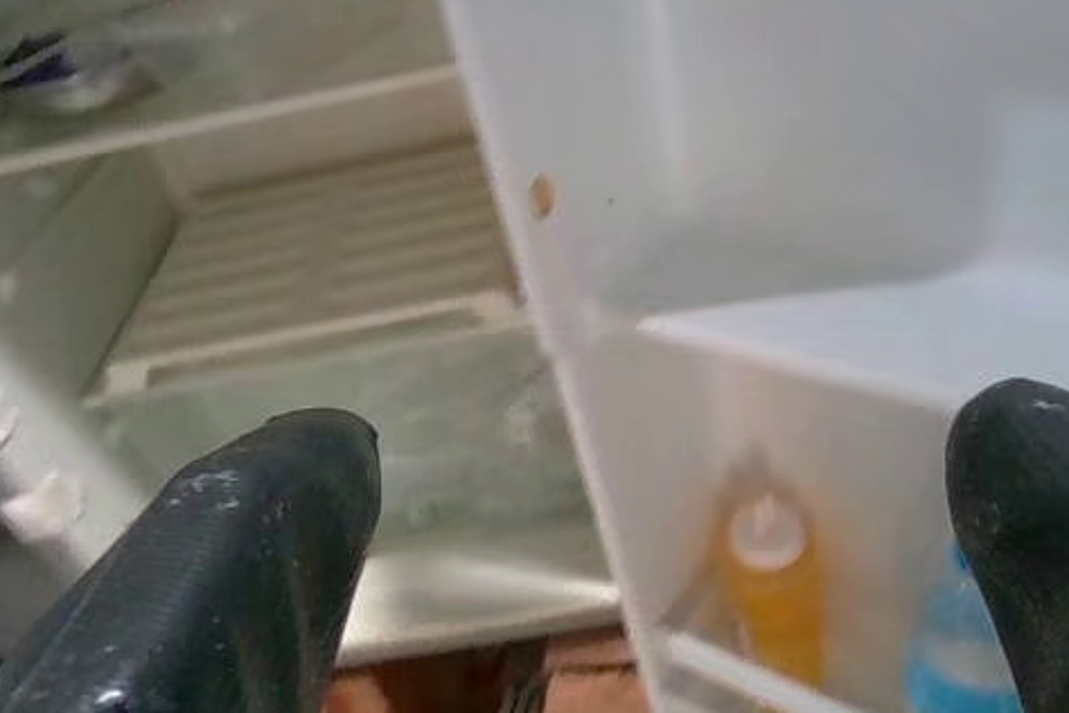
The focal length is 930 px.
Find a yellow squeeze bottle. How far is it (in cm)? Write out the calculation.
Location: (772, 574)
Edges: (734, 609), (824, 579)
Span in pixels = √((824 - 734)² + (609 - 579)²) = 95 px
True span ≈ 5.2 cm
Depth = focal length · true span / span in pixels = 930 · 5.2 / 95 = 50.9 cm
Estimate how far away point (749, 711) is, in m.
0.52
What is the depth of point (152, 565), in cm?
6.4
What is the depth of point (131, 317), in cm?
71.5
